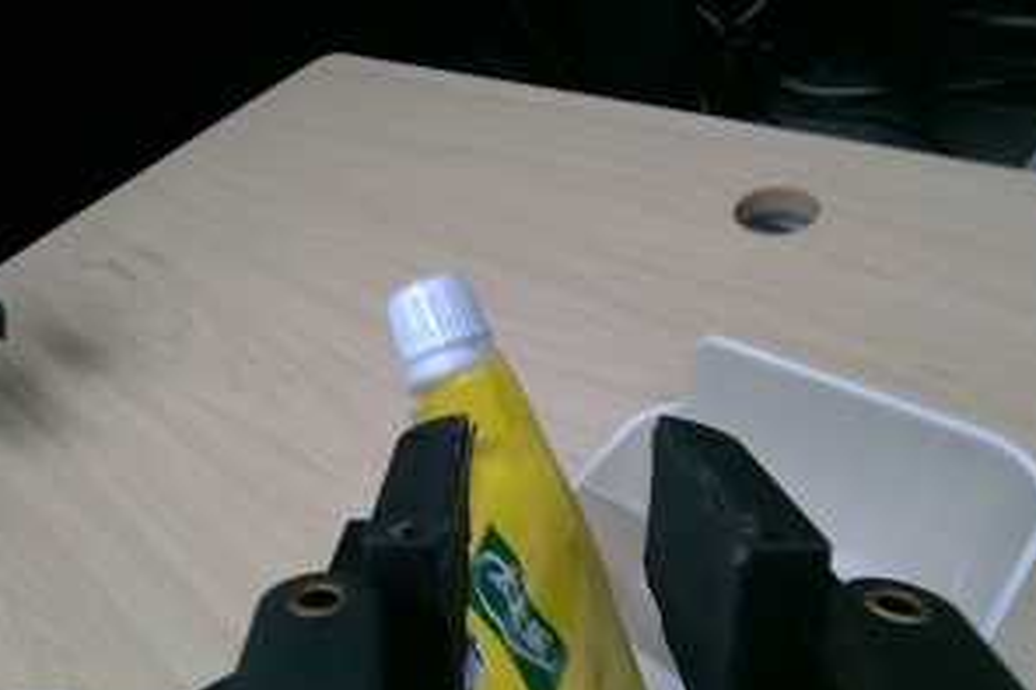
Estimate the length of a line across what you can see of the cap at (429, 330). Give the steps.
Real size ≈ 1.9 cm
Endpoints: (395, 345), (479, 309)
Size in pixels = sqrt((479 - 395)^2 + (345 - 309)^2) = 91 px
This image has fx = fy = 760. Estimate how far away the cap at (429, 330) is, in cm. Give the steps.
Distance from the camera = focal length * real size / size in pixels = 760 * 1.9 / 91 = 15.9 cm
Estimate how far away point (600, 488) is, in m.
0.301
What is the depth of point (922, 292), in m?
0.389
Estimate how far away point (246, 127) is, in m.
0.724
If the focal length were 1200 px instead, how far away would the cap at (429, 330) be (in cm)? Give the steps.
Distance from the camera = focal length * real size / size in pixels = 1200 * 1.9 / 91 = 25.1 cm
